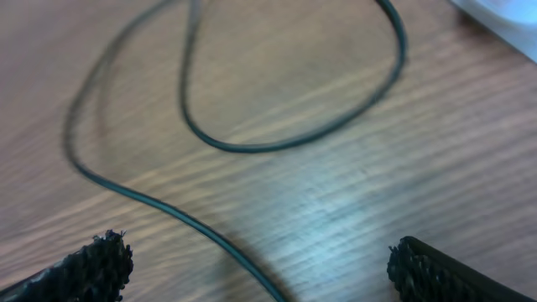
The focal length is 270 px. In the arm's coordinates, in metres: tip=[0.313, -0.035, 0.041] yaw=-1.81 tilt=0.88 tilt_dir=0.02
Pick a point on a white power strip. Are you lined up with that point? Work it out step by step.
White power strip: pixel (521, 37)
Where the gripper would land, going straight down: (294, 255)
Offset right in the image: about 0.120 m
Offset up in the image: about 0.100 m
Image right, in the arm's axes = (cos(yaw), sin(yaw)) = (cos(-1.81), sin(-1.81)) = (-0.237, -0.972)
Image up, in the arm's axes = (-sin(yaw), cos(yaw)) = (0.972, -0.237)
Move = offset right * image right + offset up * image up = 0.120 * (-0.237, -0.972) + 0.100 * (0.972, -0.237) = (0.069, -0.140) m
New position = tip + move = (0.313, -0.035) + (0.069, -0.140) = (0.382, -0.175) m
Length of the move = sqrt(0.069^2 + (-0.140)^2) = 0.156 m
Lined up (within 0.02 m)? 0.156 >= 0.02, so no
